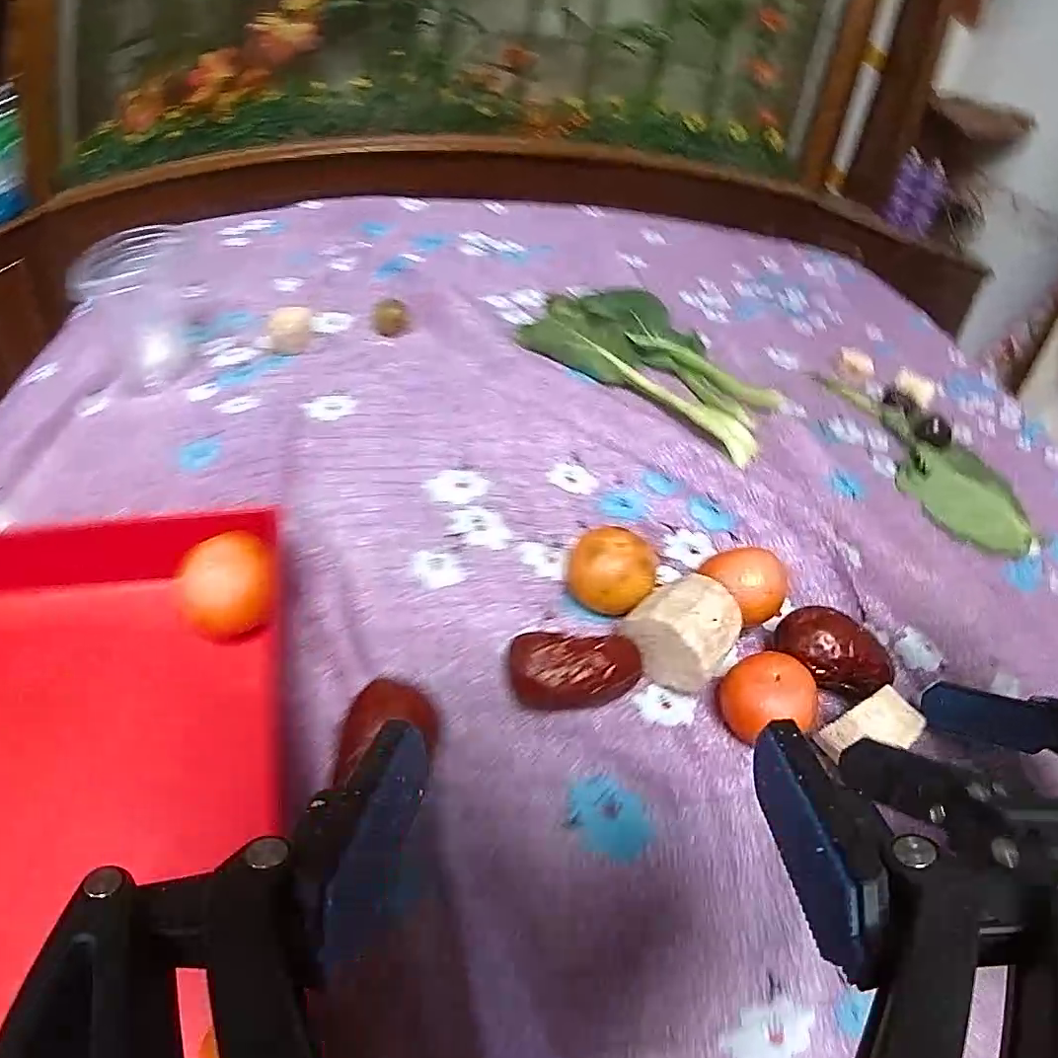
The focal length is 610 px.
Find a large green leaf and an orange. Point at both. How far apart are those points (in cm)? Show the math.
Large green leaf: at (968, 498), depth ~ 32.8 cm
Orange: at (766, 686), depth ~ 19.2 cm
Difference in the image plane ~ 19.8 cm
Depth difference = 32.8 - 19.2 = 13.6 cm
Straight-line distance = sqrt(difference in the image plane**2 + depth difference**2) = sqrt(19.8**2 + 13.6**2) = 24.0 cm
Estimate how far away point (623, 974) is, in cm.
14.2
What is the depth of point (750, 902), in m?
0.162
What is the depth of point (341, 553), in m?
0.225
